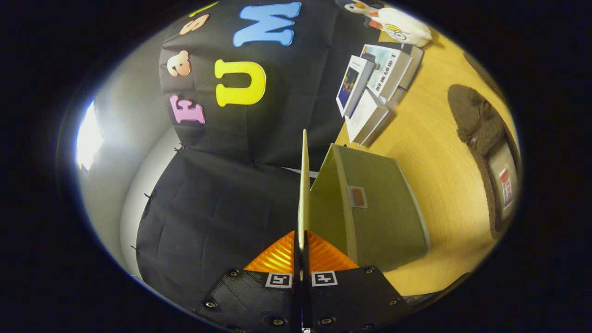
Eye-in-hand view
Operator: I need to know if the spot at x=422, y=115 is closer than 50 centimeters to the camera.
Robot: yes
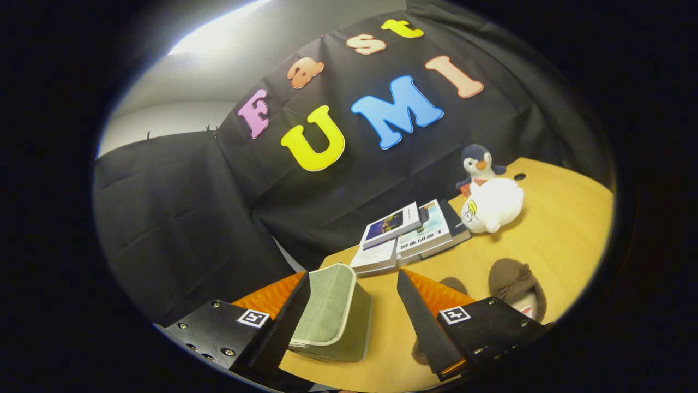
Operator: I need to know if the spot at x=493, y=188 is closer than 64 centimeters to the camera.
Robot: yes
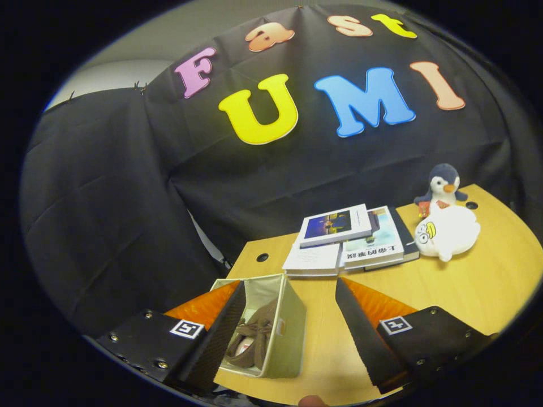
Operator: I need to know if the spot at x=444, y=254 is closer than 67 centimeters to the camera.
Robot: yes
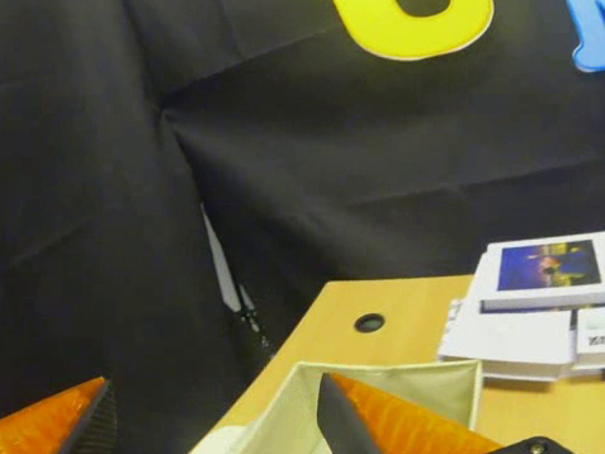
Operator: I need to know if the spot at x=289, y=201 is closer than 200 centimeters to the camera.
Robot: yes
